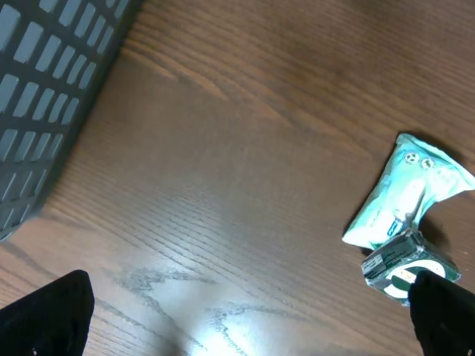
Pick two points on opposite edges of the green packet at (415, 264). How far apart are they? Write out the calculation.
True span ≈ 6.6 cm
Endpoints: (375, 289), (438, 251)
Span in pixels = √((438 − 375)² + (289 − 251)²) = 74 px
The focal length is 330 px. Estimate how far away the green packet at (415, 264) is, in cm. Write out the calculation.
Depth = focal length × true span / span in pixels = 330 × 6.6 / 74 = 29.4 cm
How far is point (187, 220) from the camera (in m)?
0.343
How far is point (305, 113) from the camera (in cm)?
33.8
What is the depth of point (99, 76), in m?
0.321
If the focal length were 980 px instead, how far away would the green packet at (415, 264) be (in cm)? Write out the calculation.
Depth = focal length × true span / span in pixels = 980 × 6.6 / 74 = 87.4 cm
